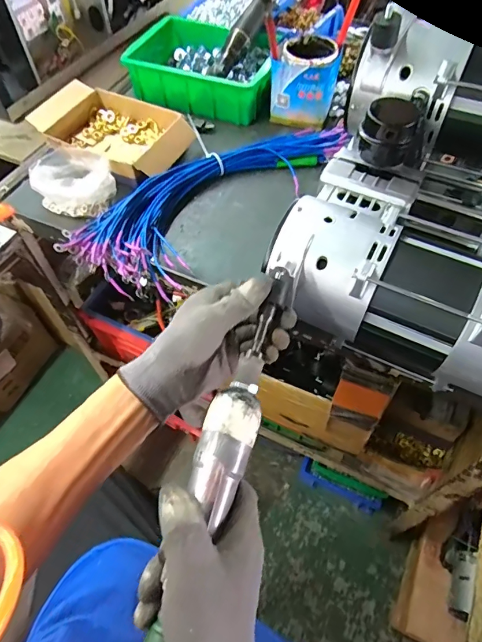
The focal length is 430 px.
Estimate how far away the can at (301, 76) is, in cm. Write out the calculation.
Edges: (316, 35), (316, 128)
Actual size ≈ 15.2 cm
Apparent size = 128 - 35 = 93 px
Depth = focal length * actual size / apparent size = 430 * 15.2 / 93 = 70.3 cm
